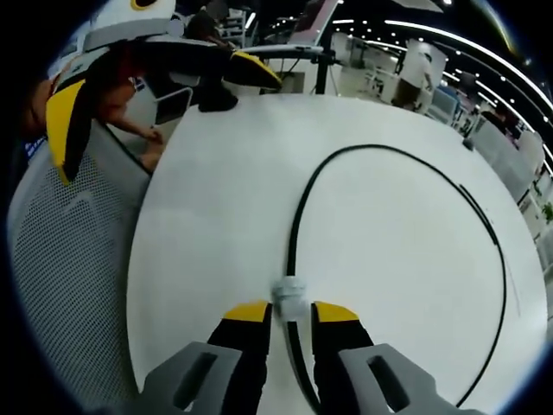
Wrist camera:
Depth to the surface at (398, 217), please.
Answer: about 18.6 centimetres
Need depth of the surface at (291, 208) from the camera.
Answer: about 18.5 centimetres
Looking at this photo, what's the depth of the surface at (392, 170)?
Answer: about 24.1 centimetres
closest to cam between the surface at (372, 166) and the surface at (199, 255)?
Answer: the surface at (199, 255)
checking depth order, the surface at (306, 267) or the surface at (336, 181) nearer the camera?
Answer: the surface at (306, 267)
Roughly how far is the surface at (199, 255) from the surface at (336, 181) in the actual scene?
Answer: about 17.1 centimetres
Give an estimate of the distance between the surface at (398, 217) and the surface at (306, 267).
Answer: about 12.9 centimetres
